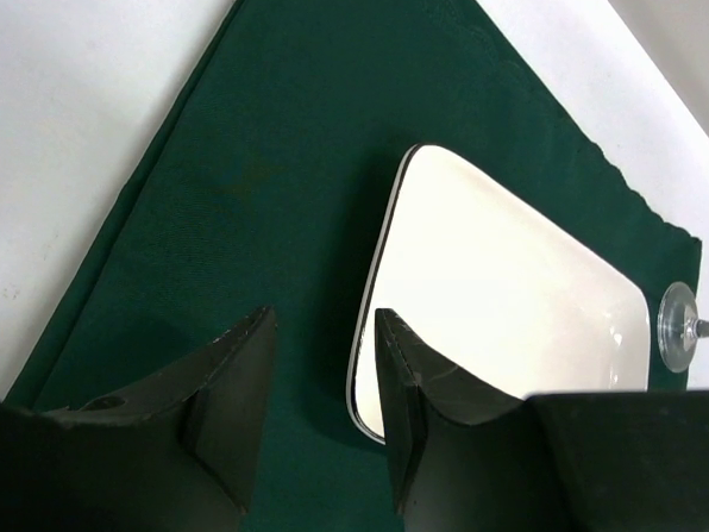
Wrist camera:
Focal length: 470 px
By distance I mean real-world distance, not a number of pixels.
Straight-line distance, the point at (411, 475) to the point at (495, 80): 12 inches.
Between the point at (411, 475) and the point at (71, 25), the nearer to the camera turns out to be the point at (411, 475).
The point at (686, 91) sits 22 inches from the camera.
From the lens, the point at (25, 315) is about 7 inches away.
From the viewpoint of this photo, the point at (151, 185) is 7 inches away.
